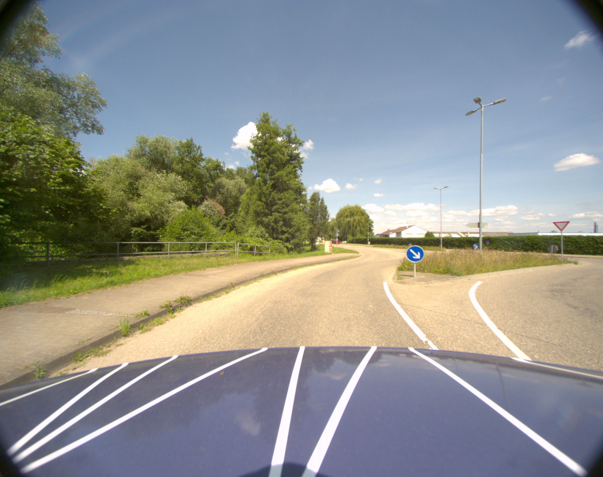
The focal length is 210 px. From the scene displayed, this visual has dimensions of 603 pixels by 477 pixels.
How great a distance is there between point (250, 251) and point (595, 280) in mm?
18889

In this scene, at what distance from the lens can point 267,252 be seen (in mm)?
18996

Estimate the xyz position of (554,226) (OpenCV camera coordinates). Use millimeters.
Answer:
(18848, -1069, 15860)

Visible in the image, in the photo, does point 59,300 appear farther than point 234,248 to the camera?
No

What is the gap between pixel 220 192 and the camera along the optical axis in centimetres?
3767

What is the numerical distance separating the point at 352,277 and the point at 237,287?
5.04 meters

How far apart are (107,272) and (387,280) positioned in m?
11.3

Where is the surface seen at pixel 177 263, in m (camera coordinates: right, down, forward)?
(-6.59, 1.20, 11.10)

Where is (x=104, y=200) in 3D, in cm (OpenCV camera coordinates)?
(-777, -157, 830)

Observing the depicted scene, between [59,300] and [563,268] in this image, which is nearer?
[59,300]

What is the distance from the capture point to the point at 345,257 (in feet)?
67.6

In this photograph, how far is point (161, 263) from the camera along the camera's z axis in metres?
10.7

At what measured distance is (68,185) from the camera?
764cm

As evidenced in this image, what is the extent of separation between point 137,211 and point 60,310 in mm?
23346

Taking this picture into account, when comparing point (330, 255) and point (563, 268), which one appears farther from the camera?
point (330, 255)

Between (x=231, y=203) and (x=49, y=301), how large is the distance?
36631 millimetres

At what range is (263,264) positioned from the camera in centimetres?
1308

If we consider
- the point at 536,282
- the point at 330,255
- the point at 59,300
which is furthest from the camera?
the point at 330,255

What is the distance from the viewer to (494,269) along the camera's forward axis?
33.5 ft

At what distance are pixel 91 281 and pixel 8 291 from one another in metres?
1.55

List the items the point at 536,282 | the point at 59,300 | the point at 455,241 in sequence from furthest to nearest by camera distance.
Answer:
the point at 455,241 > the point at 536,282 > the point at 59,300

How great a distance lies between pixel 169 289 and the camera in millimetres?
6410

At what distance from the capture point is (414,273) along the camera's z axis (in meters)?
9.74
